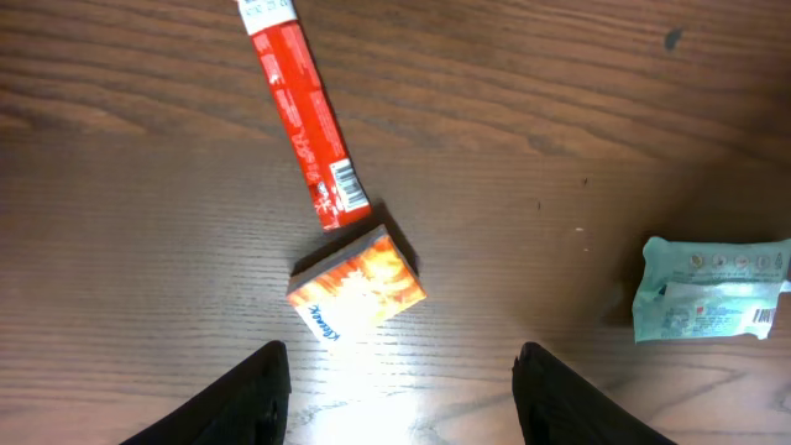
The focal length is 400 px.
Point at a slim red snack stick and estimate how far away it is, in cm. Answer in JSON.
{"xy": [273, 26], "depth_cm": 22.4}
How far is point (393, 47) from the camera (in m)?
0.246
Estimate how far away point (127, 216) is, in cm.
24.4
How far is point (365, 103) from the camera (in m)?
0.251
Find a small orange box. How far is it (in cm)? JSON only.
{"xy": [359, 288], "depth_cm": 24.6}
